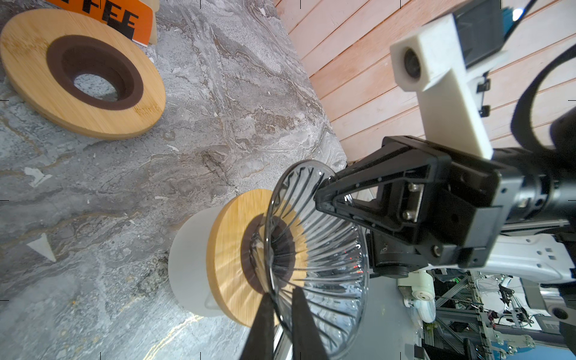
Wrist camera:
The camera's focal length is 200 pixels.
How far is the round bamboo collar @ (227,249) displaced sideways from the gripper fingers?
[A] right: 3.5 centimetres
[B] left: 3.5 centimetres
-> B
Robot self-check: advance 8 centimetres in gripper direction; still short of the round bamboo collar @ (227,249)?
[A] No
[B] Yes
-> A
